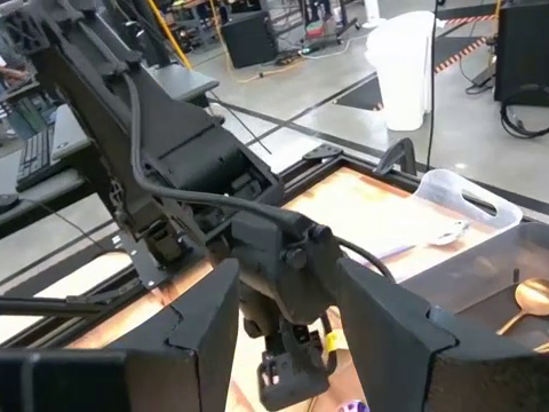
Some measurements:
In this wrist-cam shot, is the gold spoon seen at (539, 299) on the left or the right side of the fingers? right
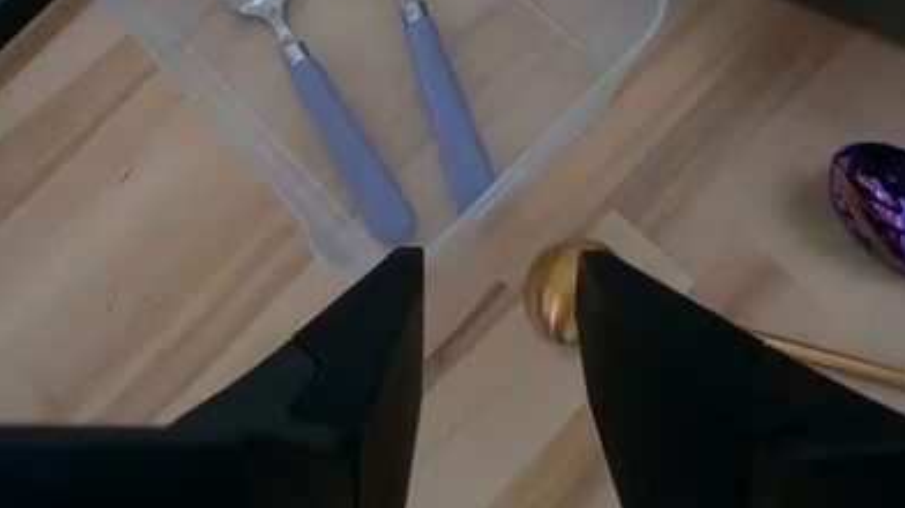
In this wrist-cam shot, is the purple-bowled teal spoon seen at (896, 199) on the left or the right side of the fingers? right
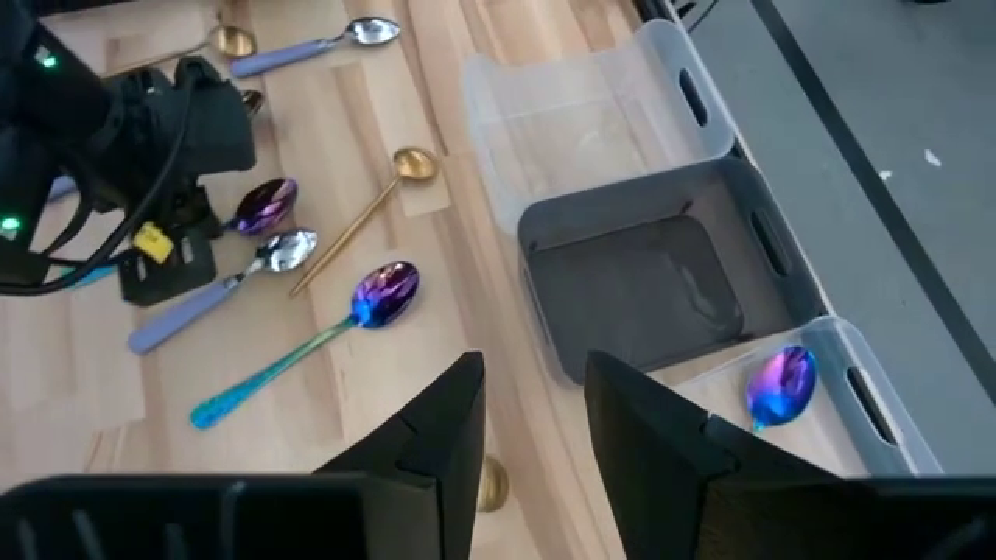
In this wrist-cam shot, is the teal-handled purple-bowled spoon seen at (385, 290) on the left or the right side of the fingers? left
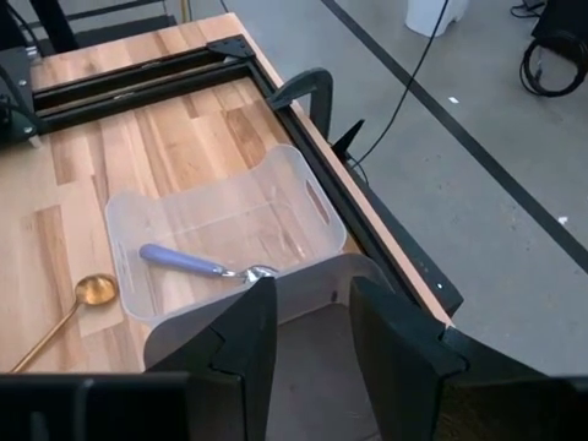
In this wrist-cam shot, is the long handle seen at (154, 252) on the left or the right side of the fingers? left
